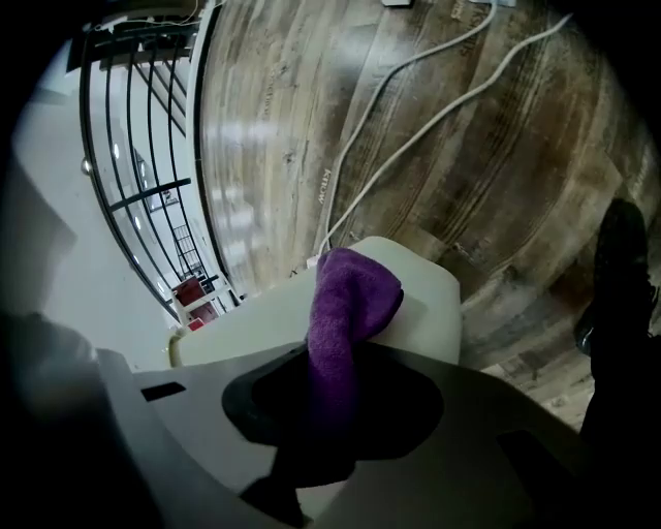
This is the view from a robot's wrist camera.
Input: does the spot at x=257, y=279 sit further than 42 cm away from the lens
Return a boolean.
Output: True
